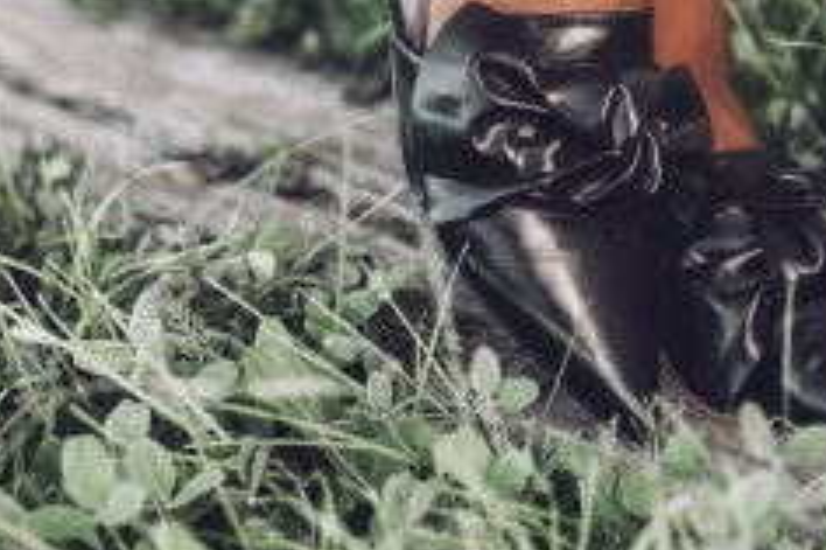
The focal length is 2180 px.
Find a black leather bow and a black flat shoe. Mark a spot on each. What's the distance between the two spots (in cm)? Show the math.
Black leather bow: pixel (544, 117), depth ≈ 67.9 cm
Black flat shoe: pixel (516, 106), depth ≈ 67.6 cm
Offset in the image plane ≈ 0.9 cm
Depth offset = 67.9 - 67.6 = 0.3 cm
Total distance = √(offset in the image plane² + depth offset²) = √(0.9² + 0.3²) = 0.9 cm
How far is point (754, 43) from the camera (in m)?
0.83
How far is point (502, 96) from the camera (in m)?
0.68
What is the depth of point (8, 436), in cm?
65.6
